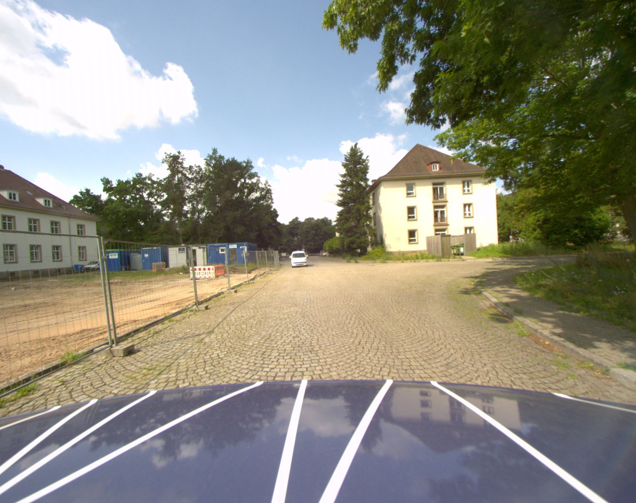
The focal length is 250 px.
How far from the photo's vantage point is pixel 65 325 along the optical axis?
27.2ft

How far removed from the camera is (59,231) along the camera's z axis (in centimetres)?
3687

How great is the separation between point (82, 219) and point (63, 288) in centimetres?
2928

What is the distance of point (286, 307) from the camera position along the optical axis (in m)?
7.76

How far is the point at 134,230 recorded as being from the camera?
6427 cm

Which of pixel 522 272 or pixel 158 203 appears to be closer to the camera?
pixel 522 272

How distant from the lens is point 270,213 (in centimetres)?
7469

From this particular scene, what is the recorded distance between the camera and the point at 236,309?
7877 mm

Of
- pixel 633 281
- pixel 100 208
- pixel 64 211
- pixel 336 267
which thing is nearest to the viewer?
pixel 633 281

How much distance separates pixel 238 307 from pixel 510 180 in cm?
6921

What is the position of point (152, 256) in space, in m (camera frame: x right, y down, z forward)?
(-20.22, 0.63, 29.62)

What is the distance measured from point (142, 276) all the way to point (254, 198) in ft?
135

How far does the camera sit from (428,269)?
1828 cm

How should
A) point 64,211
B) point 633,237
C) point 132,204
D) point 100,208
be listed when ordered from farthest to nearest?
point 100,208
point 132,204
point 64,211
point 633,237

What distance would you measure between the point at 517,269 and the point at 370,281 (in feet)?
33.4

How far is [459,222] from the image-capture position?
3887 centimetres

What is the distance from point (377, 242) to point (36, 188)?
5466cm

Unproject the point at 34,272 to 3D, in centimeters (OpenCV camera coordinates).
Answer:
(-3950, 290, 3292)

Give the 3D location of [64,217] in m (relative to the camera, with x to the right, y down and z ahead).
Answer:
(-40.14, -5.40, 37.73)

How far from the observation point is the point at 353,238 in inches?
1466

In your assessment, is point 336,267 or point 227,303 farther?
point 336,267

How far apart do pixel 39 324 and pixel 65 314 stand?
1.79 m

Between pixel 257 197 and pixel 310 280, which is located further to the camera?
pixel 257 197
